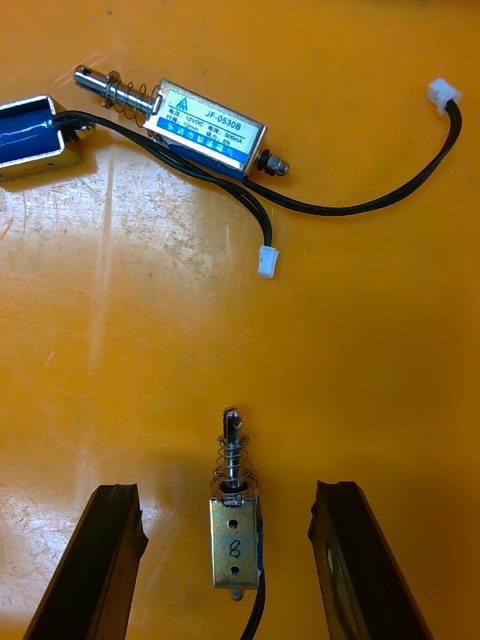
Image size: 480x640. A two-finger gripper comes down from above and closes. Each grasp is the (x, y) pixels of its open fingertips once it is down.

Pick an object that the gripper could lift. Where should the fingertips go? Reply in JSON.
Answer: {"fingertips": [[176, 489], [293, 488]]}

